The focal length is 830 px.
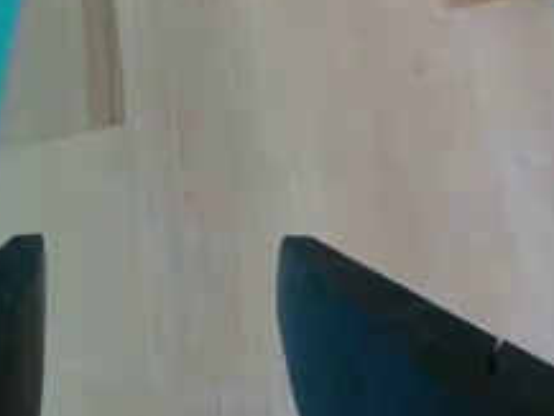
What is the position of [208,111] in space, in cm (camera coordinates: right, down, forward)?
(-1.9, -2.6, 22.3)

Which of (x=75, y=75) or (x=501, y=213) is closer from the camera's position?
(x=501, y=213)

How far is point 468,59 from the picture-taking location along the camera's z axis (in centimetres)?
21.7

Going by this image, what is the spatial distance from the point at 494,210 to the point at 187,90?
0.269 feet

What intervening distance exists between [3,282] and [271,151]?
0.446 feet

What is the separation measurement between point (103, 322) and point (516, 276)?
0.10m

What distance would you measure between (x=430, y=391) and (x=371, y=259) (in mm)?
132

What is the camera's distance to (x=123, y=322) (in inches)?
8.23

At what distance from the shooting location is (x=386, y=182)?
0.21 meters

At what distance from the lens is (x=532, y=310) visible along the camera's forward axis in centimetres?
19.8

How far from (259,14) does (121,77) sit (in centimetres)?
4.2

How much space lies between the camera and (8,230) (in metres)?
0.22

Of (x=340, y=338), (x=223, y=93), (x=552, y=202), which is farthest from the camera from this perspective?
(x=223, y=93)

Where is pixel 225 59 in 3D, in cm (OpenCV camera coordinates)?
(-1.4, -4.1, 22.7)

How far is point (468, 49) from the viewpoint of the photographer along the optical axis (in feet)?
0.72

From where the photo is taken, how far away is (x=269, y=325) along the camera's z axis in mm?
204

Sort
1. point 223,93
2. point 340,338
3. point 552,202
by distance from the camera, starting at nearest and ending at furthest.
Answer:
point 340,338, point 552,202, point 223,93

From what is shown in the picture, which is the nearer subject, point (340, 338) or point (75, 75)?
point (340, 338)

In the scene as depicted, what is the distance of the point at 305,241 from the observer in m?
0.11

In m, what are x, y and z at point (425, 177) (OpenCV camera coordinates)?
(0.034, -0.008, 0.210)

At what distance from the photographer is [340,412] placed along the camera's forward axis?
0.09m

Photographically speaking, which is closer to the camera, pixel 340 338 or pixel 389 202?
pixel 340 338
